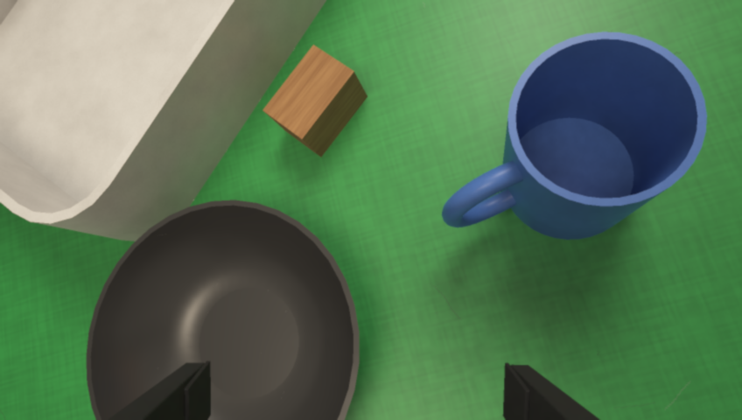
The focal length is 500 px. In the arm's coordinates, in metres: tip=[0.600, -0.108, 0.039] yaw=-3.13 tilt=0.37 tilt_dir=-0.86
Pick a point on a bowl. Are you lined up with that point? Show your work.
Bowl: pixel (227, 315)
Where the gripper would land: (414, 355)
Gap right in the image ≈ -0.111 m
Gap up in the image ≈ 0.020 m
Image right, in the arm's axes = (cos(yaw), sin(yaw)) = (cos(-3.13), sin(-3.13)) = (-1.000, -0.012)
Image up, in the arm's axes = (-sin(yaw), cos(yaw)) = (0.012, -1.000)
Move = gap right · image right + gap up · image up = -0.111 · (-1.000, -0.012) + 0.020 · (0.012, -1.000) = (0.111, -0.019) m
Target = tip + move = (0.600, -0.108) + (0.111, -0.019) = (0.711, -0.127) m
Length of the move = √(0.111² + (-0.019)²) = 0.113 m
Lined up (within 0.02 m)? 0.113 ≥ 0.02, so no
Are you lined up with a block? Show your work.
Block: pixel (317, 101)
Where the gripper would land: (414, 355)
Gap right in the image ≈ -0.049 m
Gap up in the image ≈ 0.139 m
Image right, in the arm's axes = (cos(yaw), sin(yaw)) = (cos(-3.13), sin(-3.13)) = (-1.000, -0.012)
Image up, in the arm's axes = (-sin(yaw), cos(yaw)) = (0.012, -1.000)
Move = gap right · image right + gap up · image up = -0.049 · (-1.000, -0.012) + 0.139 · (0.012, -1.000) = (0.051, -0.138) m
Target = tip + move = (0.600, -0.108) + (0.051, -0.138) = (0.651, -0.246) m
Length of the move = √(0.051² + (-0.138)²) = 0.147 m
Lined up (within 0.02 m)? 0.147 ≥ 0.02, so no
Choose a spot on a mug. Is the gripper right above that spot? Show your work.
Mug: pixel (590, 137)
Where the gripper would land: (414, 355)
Gap right in the image ≈ 0.098 m
Gap up in the image ≈ 0.118 m
Image right, in the arm's axes = (cos(yaw), sin(yaw)) = (cos(-3.13), sin(-3.13)) = (-1.000, -0.012)
Image up, in the arm's axes = (-sin(yaw), cos(yaw)) = (0.012, -1.000)
Move = gap right · image right + gap up · image up = 0.098 · (-1.000, -0.012) + 0.118 · (0.012, -1.000) = (-0.097, -0.119) m
Target = tip + move = (0.600, -0.108) + (-0.097, -0.119) = (0.503, -0.227) m
Length of the move = √((-0.097)² + (-0.119)²) = 0.154 m
Lined up (within 0.02 m)? 0.154 ≥ 0.02, so no
